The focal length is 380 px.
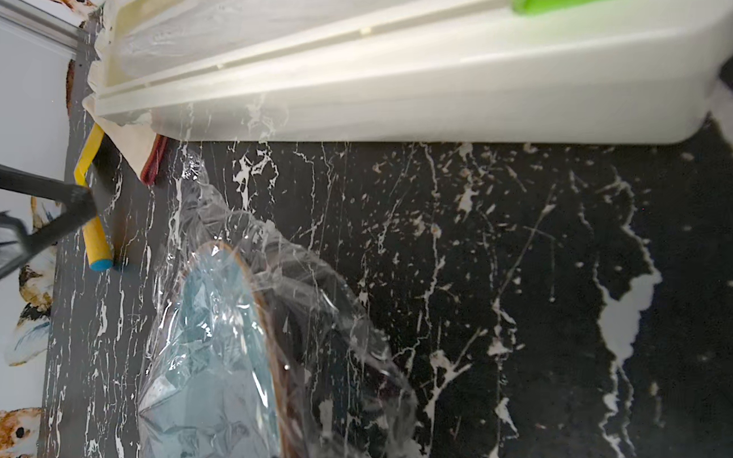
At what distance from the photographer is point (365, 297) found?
0.680 ft

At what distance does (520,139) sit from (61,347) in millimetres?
646

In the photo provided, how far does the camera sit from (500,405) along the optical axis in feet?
0.53

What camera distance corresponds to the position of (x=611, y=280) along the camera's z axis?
0.493ft

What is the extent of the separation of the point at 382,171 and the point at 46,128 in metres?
0.70

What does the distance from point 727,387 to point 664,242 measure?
4.4 centimetres

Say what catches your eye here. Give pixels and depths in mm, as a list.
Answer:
- yellow stick [97, 246]: 399 mm

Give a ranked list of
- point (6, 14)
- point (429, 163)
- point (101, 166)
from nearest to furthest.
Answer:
1. point (429, 163)
2. point (101, 166)
3. point (6, 14)

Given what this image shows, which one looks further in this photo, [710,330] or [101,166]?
[101,166]

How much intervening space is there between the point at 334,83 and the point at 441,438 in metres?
0.15

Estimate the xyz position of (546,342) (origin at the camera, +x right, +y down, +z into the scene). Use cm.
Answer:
(6.8, 4.2, 15.7)

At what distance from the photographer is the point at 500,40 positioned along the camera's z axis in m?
0.10

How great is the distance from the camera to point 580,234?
15.8cm

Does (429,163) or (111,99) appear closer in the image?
(429,163)

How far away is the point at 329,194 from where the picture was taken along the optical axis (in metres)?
0.23

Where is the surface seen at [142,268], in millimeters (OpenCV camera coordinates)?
(-236, 39, 367)

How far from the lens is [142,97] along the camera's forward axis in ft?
0.77

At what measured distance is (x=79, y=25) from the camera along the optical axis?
637mm
